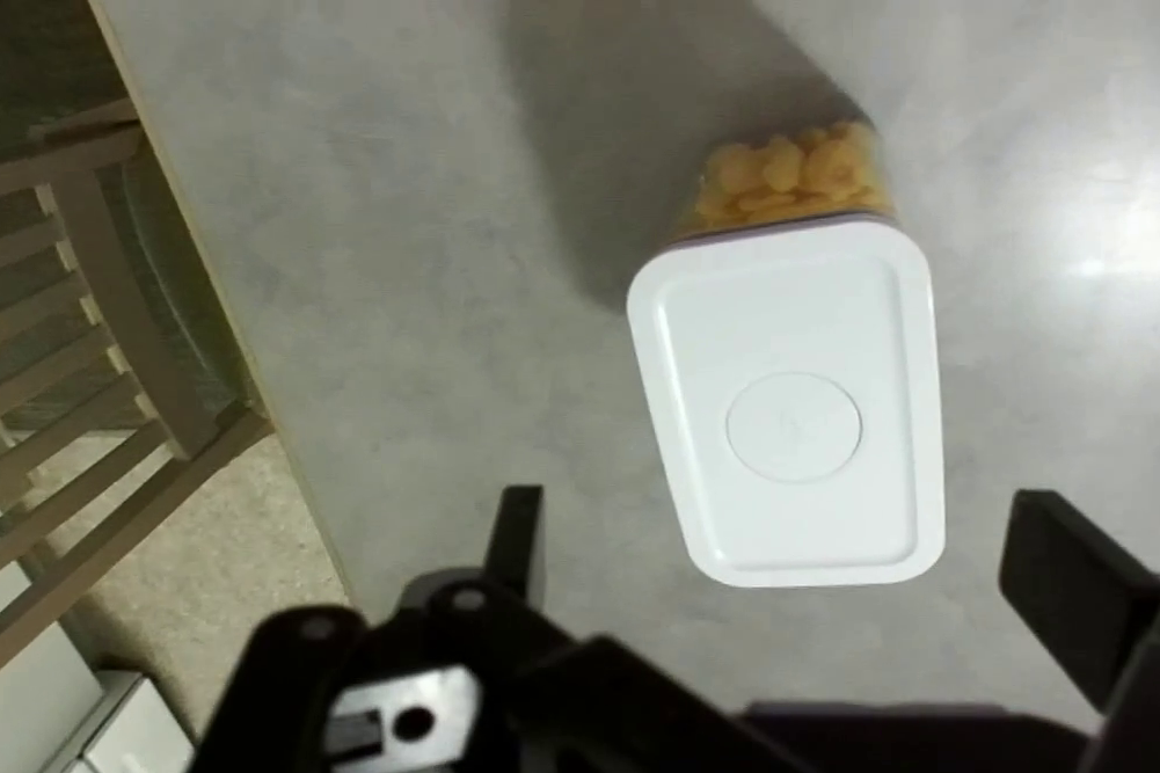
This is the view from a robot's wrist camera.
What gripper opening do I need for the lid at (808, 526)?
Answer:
The lid at (808, 526): about 10.7 cm.
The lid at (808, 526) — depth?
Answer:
34.8 cm, roughly.
